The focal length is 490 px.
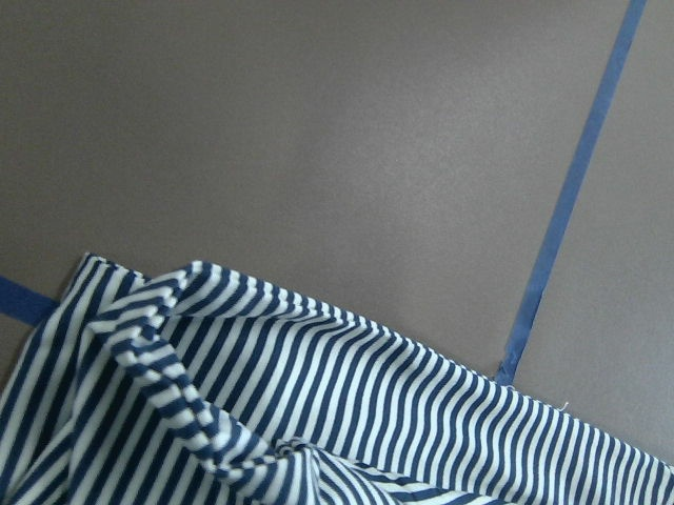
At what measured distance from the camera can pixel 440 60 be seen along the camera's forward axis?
21.8cm

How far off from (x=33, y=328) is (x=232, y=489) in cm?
8.2

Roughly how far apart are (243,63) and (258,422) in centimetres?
13.3

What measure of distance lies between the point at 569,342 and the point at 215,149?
18.1 cm

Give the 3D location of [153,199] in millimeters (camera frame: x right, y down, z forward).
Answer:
(-65, -20, 172)

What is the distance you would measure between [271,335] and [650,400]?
201 millimetres

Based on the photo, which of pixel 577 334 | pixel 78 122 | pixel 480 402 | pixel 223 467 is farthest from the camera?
pixel 577 334

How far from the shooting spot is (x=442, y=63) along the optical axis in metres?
0.219

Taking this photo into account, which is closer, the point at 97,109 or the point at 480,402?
the point at 97,109

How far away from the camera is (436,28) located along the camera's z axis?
21.9 centimetres

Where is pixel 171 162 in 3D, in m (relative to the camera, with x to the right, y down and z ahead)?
(-0.060, -0.033, 0.176)

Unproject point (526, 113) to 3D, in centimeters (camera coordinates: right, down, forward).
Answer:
(9.0, -6.8, 23.4)

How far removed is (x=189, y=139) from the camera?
17.8 cm

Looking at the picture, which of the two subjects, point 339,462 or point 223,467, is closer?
point 223,467

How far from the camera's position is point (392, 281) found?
0.661 feet

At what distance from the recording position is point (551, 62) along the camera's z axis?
0.793ft

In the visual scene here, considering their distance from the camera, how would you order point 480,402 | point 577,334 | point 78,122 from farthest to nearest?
point 577,334 → point 480,402 → point 78,122

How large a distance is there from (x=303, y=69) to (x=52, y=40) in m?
0.088

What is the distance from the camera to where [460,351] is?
211 mm

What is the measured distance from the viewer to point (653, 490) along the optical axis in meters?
0.236

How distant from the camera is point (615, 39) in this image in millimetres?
259

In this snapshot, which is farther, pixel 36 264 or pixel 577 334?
pixel 577 334

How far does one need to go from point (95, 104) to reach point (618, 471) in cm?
27.3
